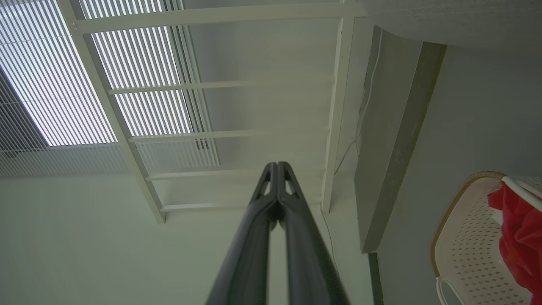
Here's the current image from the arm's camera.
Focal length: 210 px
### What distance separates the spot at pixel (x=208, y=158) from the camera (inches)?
38.1 in

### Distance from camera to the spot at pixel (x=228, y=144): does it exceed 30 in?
yes

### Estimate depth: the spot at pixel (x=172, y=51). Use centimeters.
70.4 cm

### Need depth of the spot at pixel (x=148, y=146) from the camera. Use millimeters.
923 mm

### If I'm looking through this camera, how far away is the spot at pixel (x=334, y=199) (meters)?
1.054 m

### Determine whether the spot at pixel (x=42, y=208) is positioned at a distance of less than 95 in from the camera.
yes

